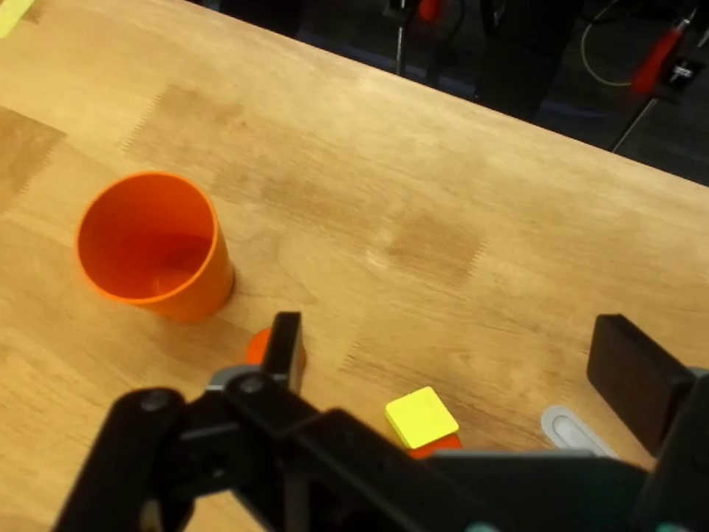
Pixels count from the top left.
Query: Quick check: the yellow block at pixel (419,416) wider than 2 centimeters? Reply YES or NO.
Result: YES
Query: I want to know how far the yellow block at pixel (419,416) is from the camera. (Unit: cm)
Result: 30.2 centimeters or so.
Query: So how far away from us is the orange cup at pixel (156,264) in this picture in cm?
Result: It's roughly 36.6 centimeters from the lens.
